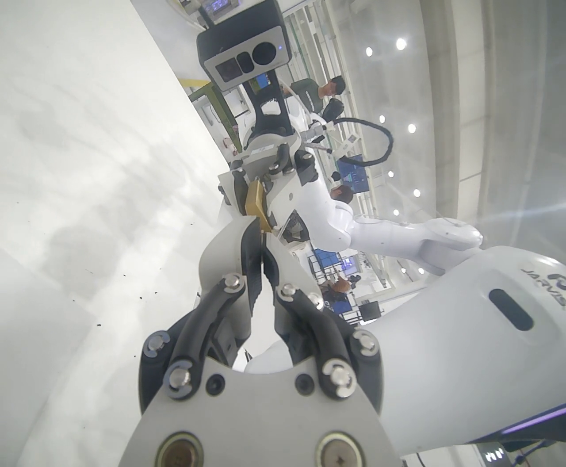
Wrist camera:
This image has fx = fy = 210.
[request] Can you estimate how far the key at (265, 227) is from the lock at (253, 199)?
[reply] Roughly 1.9 centimeters.
[request] need distance point (307, 305) to point (415, 239)
[reply] Roughly 53.6 centimeters.
[request] What distance is the lock at (253, 199) from the camera at?
[reply] Roughly 13.5 centimeters.
